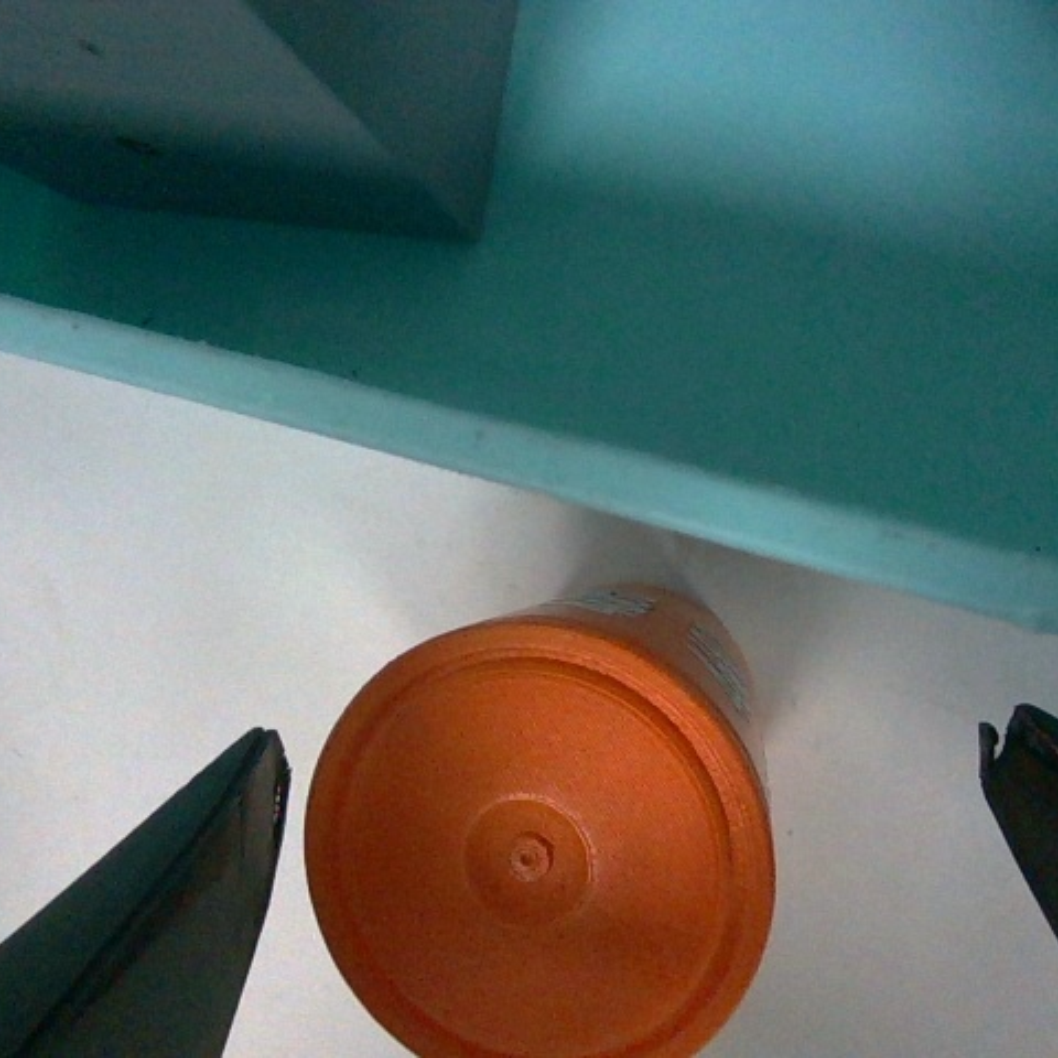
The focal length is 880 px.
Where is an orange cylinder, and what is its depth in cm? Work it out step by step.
Pixel: (541, 847)
Edge pixels: (306, 829), (767, 818)
Apparent size = √((767 - 306)² + (829 - 818)²) = 461 px
Physical size ≈ 4.6 cm
Distance = focal length × physical size / apparent size = 880 × 4.6 / 461 = 8.8 cm
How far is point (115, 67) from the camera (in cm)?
11.0
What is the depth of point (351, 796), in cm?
9.0
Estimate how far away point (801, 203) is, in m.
0.154
